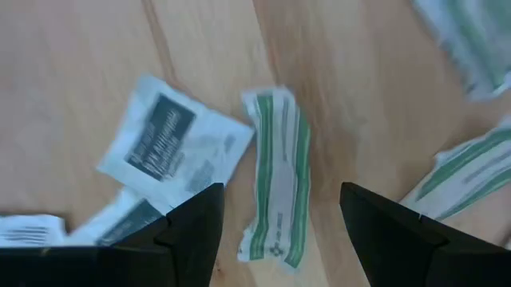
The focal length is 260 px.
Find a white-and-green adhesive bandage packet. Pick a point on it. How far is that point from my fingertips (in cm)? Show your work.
Where the fingertips would meet: pixel (281, 191), depth ≈ 11.0 cm
White-and-green adhesive bandage packet: pixel (275, 232), depth ≈ 12.2 cm
Forward = object depth - fingertip depth = 12.2 - 11.0 = 1.2 cm
Right of the fingertips ≈ -0.2 cm
Down from the fingertips ≈ 2.2 cm
Total distance = √(forward² + right² + down²) = √(1.2² + (-0.2)² + 2.2²) = 2.5 cm
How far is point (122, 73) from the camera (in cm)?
11.1
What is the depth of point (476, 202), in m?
0.121
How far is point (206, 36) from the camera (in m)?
0.110
